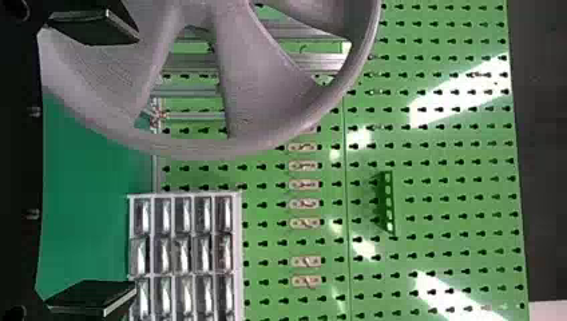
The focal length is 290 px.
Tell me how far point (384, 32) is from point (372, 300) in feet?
2.40

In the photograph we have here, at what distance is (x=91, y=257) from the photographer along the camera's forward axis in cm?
47.2

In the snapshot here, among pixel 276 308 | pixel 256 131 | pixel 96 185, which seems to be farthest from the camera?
pixel 276 308

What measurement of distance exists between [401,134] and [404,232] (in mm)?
265

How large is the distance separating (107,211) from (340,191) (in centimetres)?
53.3

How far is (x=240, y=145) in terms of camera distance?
0.706 ft

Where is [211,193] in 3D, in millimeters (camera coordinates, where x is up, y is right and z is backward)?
(-62, -151, -598)

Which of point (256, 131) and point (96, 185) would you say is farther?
point (96, 185)

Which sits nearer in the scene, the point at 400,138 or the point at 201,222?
the point at 201,222

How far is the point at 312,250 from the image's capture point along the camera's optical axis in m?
0.76

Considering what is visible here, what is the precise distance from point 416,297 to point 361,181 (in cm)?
34.0

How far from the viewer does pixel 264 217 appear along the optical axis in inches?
29.72

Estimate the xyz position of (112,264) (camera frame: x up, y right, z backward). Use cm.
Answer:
(-18.9, -32.1, -53.5)

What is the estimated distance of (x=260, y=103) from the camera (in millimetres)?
234

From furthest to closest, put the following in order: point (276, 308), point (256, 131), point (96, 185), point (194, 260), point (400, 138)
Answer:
point (400, 138) → point (276, 308) → point (194, 260) → point (96, 185) → point (256, 131)

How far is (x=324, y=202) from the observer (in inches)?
30.15

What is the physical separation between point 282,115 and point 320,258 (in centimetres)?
60.3

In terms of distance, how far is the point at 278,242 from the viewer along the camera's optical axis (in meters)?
0.76

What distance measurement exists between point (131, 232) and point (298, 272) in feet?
1.35

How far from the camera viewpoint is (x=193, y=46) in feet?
2.53

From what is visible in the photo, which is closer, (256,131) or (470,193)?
(256,131)

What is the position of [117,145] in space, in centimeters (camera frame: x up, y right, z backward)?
(3.6, -33.0, -56.4)

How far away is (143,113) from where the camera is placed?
65.2 cm
